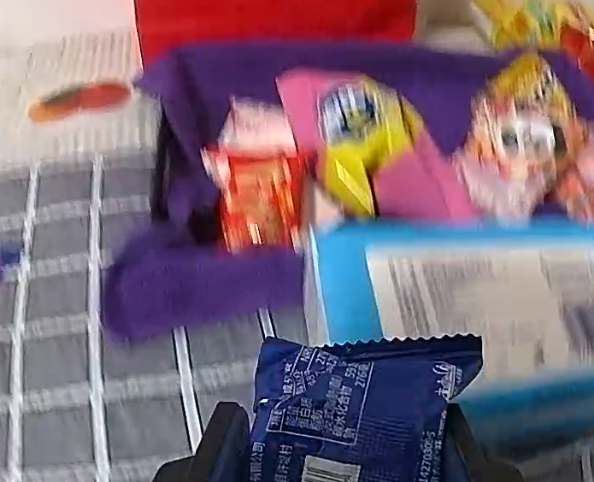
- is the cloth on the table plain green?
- No, it's grey with white grid lines
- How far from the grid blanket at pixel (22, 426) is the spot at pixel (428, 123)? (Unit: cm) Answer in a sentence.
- Going straight from the spot at pixel (428, 123) to the grid blanket at pixel (22, 426) covers 31.7 cm.
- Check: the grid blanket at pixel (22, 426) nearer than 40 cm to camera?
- Yes
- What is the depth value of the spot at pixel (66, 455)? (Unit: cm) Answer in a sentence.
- The range from the camera to the spot at pixel (66, 455) is 19.8 cm.
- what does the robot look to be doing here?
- It seems to be moving a packaged snack near a purple container of other snacks.
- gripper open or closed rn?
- Closed on a blue packet
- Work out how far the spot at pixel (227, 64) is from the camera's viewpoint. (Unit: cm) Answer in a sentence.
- The spot at pixel (227, 64) sits 36.2 cm from the camera.
